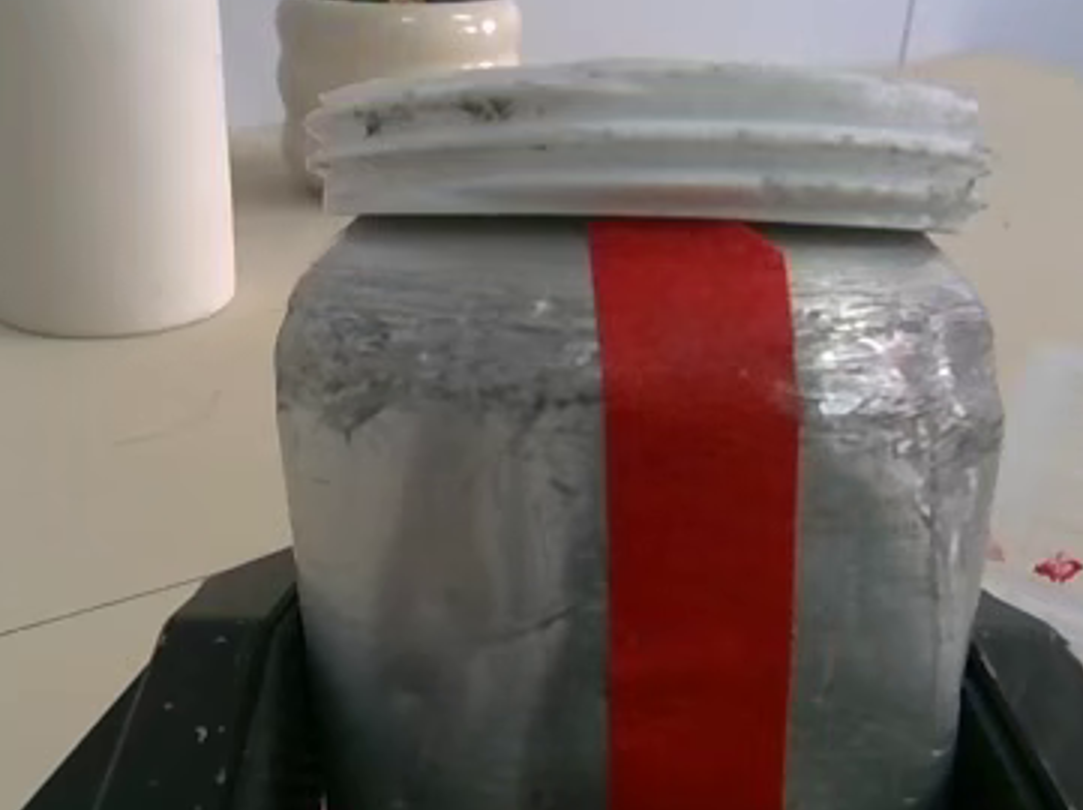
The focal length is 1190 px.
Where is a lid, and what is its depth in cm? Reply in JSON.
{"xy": [601, 136], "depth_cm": 6.3}
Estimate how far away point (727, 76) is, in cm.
6.1
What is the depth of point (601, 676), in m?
0.062
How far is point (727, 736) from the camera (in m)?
0.062
